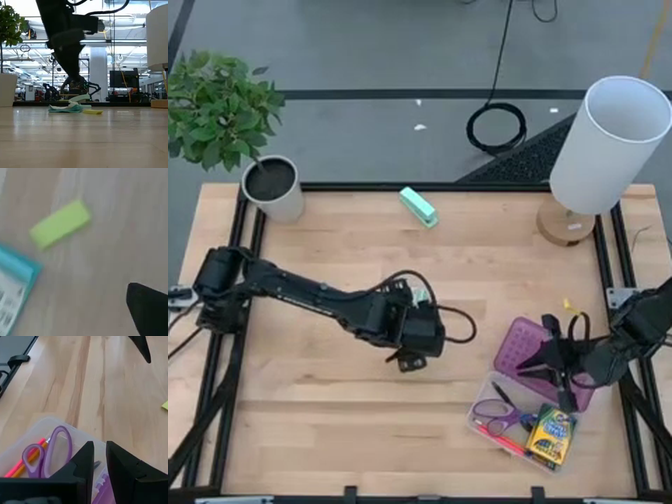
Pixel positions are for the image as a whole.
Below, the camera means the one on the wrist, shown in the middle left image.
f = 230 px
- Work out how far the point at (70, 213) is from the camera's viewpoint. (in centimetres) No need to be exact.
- about 18 centimetres
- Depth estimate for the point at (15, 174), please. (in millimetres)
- about 191 millimetres
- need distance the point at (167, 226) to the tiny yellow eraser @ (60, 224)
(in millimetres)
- about 77 millimetres
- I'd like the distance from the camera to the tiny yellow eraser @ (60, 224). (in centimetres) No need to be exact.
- about 18 centimetres
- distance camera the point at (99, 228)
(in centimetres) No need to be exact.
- about 18 centimetres
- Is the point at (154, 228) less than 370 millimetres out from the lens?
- yes
